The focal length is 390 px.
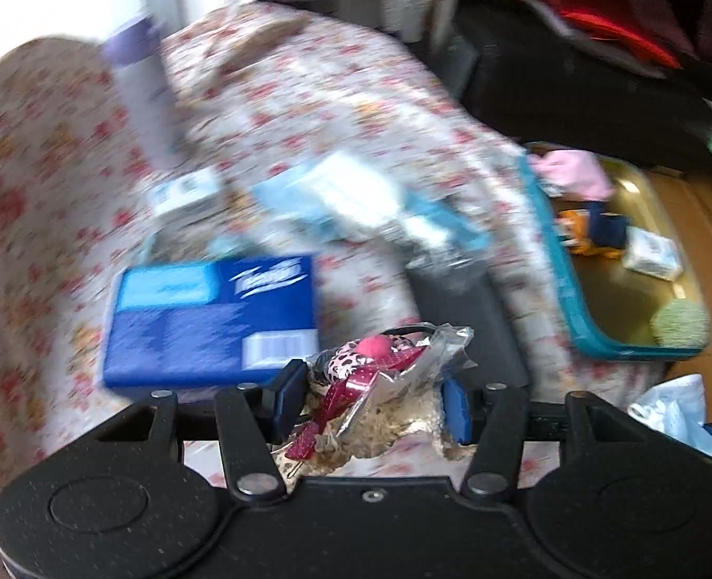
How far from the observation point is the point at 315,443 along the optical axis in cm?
11.8

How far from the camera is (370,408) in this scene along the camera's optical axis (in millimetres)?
120

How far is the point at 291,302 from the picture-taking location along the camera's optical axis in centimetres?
23.8

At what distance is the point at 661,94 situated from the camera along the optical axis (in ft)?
2.623

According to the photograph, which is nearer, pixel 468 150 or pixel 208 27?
pixel 468 150

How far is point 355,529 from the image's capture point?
0.051 meters

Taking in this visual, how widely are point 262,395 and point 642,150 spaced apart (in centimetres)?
139.9

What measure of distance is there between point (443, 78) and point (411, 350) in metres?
1.128

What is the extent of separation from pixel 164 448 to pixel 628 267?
454 mm

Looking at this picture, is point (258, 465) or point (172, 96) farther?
point (172, 96)

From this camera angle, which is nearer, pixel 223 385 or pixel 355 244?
pixel 223 385

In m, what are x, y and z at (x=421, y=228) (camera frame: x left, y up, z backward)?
(-0.044, 0.041, -0.259)

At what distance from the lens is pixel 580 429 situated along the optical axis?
0.239 ft

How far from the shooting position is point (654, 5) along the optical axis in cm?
125.7

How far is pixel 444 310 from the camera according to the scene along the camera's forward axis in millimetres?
271

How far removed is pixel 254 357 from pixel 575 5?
112.9cm

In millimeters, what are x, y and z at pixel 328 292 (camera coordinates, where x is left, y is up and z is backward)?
(22, -2, -313)

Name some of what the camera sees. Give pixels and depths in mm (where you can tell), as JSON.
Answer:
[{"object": "small white box", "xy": [187, 193], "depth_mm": 335}, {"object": "floral tablecloth", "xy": [30, 197]}, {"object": "blue Tempo tissue box", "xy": [209, 318], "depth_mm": 231}, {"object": "black case", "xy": [470, 313], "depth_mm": 252}, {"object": "purple-capped bottle", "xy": [141, 88], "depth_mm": 313}]
